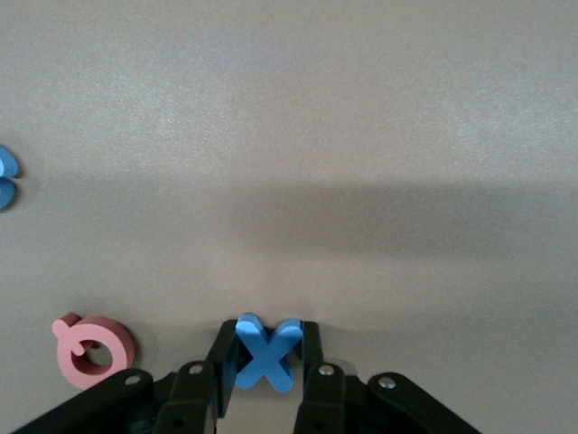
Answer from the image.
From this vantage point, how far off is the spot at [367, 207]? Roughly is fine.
Roughly 15 centimeters from the viewpoint.
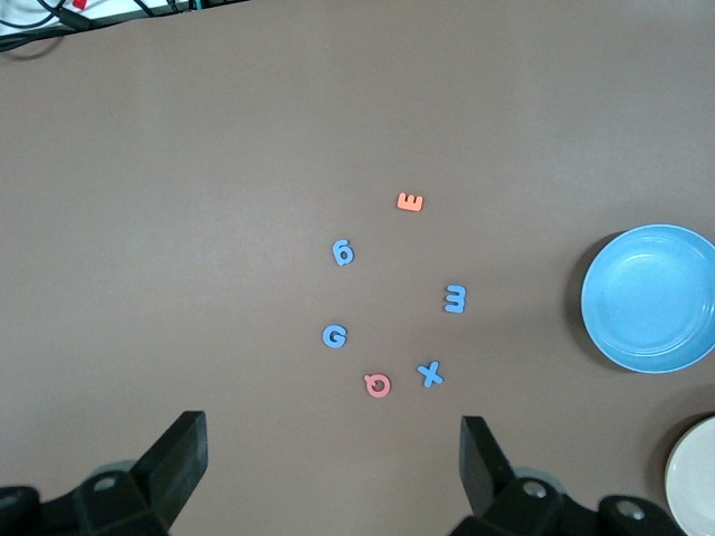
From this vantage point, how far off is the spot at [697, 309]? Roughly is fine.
Roughly 58 centimeters from the viewpoint.
